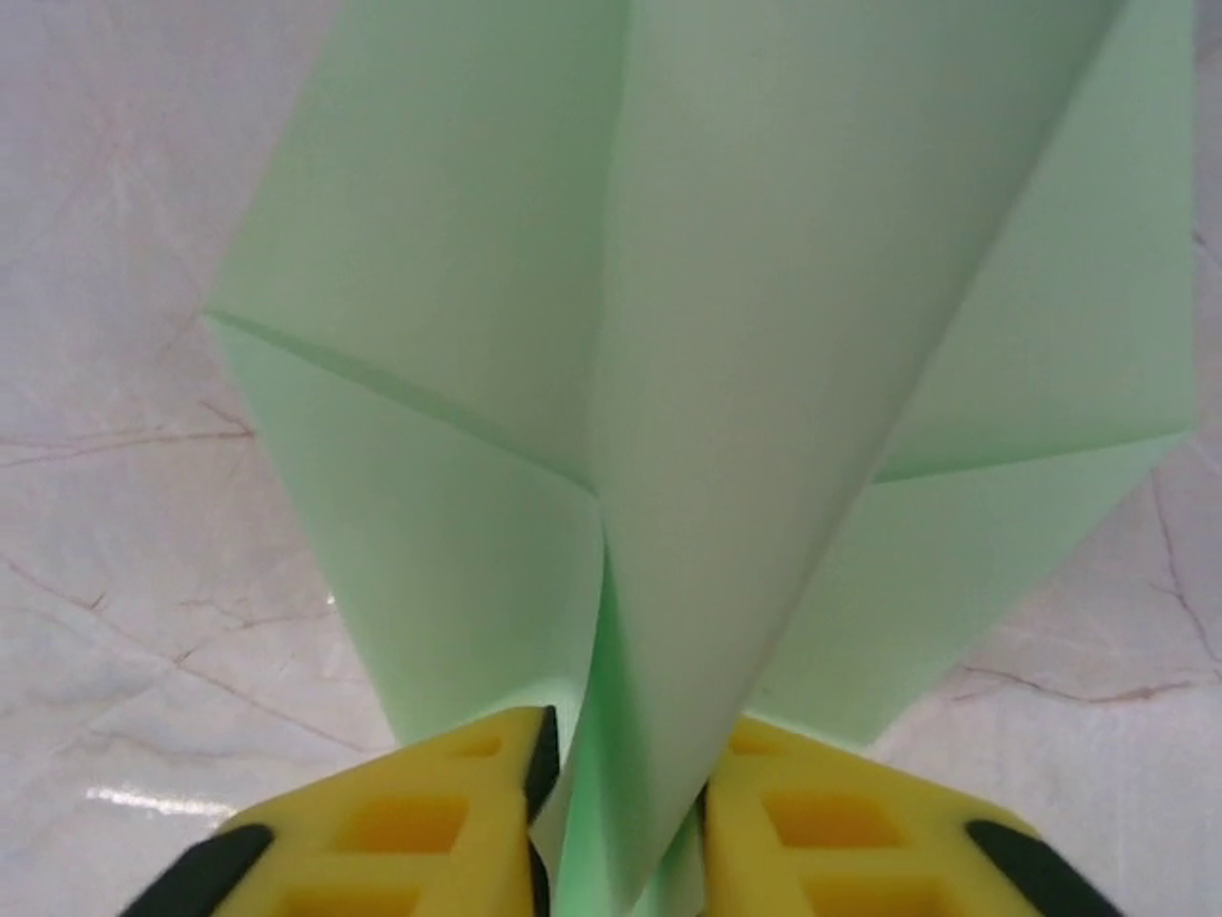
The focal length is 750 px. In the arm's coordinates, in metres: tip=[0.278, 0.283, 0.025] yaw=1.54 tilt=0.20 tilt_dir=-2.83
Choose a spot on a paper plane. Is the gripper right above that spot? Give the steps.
Paper plane: at (764, 287)
Where the gripper would land: (620, 678)
Gap right in the image ≈ 0.018 m
Gap up in the image ≈ 0.055 m
Image right, in the arm's axes = (cos(yaw), sin(yaw)) = (cos(1.54), sin(1.54)) = (0.031, 1.000)
Image up, in the arm's axes = (-sin(yaw), cos(yaw)) = (-1.000, 0.031)
Move = gap right × image right + gap up × image up = 0.018 × (0.031, 1.000) + 0.055 × (-1.000, 0.031) = (-0.054, 0.020) m
Target = tip + move = (0.278, 0.283) + (-0.054, 0.020) = (0.224, 0.303) m
Distance to move = √((-0.054)² + 0.020²) = 0.058 m
Lined up (within 0.02 m)? 0.058 ≥ 0.02, so no
